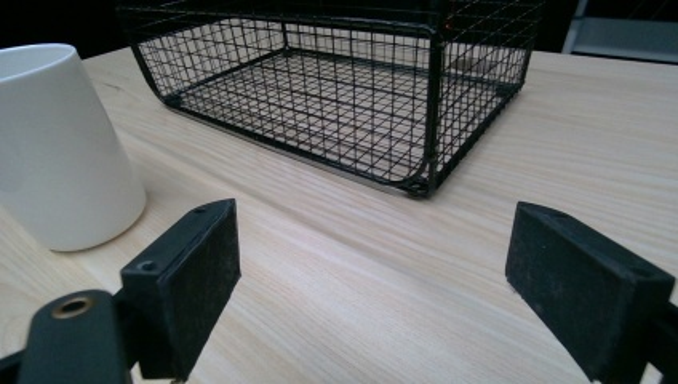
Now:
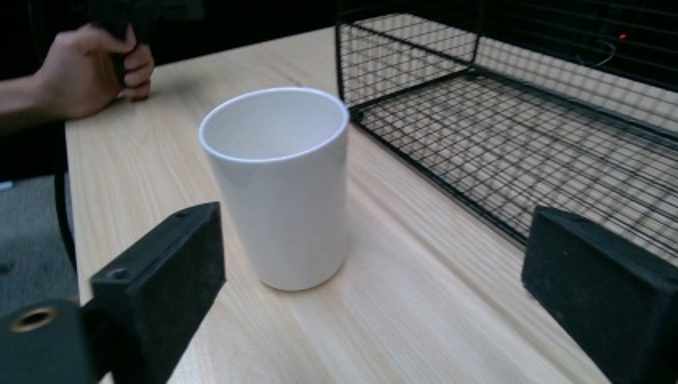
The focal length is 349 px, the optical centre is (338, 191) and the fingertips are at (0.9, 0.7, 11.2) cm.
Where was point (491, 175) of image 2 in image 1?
[300, 120]
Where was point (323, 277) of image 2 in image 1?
[121, 229]
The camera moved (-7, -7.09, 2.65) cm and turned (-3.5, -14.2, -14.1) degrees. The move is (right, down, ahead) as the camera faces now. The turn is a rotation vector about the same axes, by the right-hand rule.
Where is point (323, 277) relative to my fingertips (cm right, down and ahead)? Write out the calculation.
Match in image 1: (121, 229)
Lens distortion: small
Corrected for the turn = (121, 229) rotated by (3.5, 14.2, 14.1) degrees = (226, 167)
Parallax in y = 167 - 277 = -110 px
Pixels from centre = 167 - 191 = -24 px
Depth = (focal length · move down - pixels from centre · move ahead) / parallax = (349 · (-7.09) - (-24) · 2.65) / (-110) = (-2474.41 - (-63.6)) / (-110) = -2410.81 / (-110) = 21.9 cm
Right of the camera = (x - centre x) · depth / focal length = (323 - 338) · 21.9 / 349 = -0.9 cm
Down from the camera = (y - centre y) · depth / focal length = (277 - 191) · 21.9 / 349 = 5.4 cm
From the fingertips = (right, down, depth) - fingertips = (-0.9, 5.4, 21.9) - (0.9, 0.7, 11.2) = (-1.8, 4.7, 10.7) cm
Between the fingers? no
